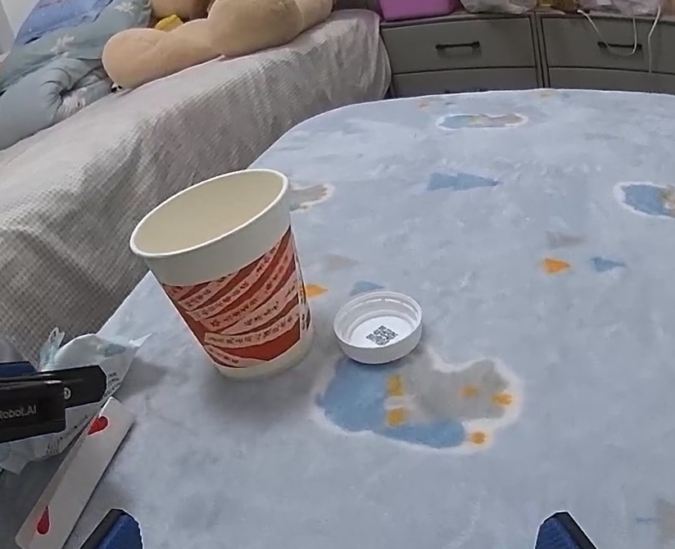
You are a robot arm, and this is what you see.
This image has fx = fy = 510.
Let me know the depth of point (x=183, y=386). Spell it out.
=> twenty-four centimetres
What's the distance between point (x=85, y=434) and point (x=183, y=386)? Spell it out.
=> six centimetres
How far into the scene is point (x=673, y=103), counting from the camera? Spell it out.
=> forty-five centimetres
